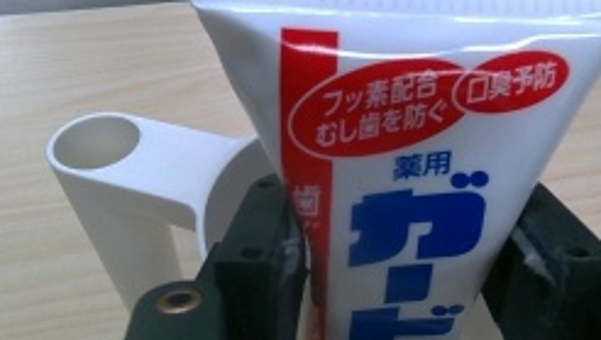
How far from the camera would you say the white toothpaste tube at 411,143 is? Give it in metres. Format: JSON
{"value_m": 0.062}
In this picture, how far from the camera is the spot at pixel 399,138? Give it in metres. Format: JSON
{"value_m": 0.062}
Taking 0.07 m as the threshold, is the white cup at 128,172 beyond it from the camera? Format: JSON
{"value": true}
